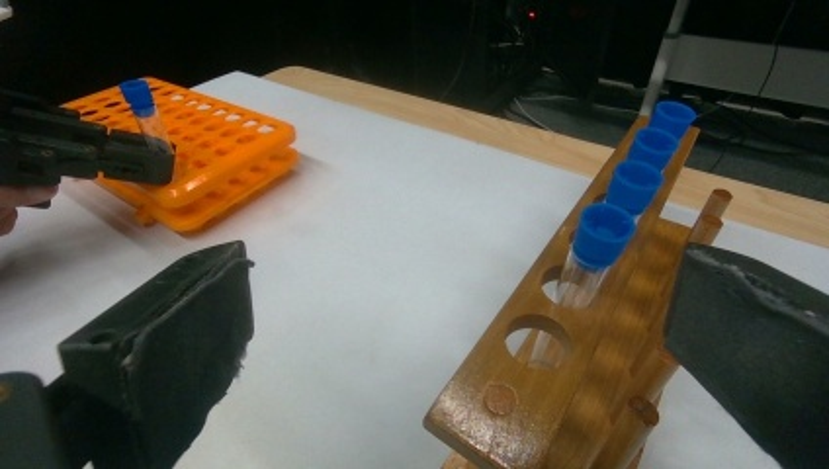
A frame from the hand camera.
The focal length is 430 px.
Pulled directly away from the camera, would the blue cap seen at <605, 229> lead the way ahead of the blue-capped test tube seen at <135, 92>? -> No.
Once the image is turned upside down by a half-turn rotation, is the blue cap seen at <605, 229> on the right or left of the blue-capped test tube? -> Left.
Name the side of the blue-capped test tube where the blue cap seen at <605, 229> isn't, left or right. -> Left.
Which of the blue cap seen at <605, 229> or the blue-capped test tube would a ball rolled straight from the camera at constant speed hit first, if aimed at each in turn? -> The blue cap.
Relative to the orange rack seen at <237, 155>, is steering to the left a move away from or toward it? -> Toward.
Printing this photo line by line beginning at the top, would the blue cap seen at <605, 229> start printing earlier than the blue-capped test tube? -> No.
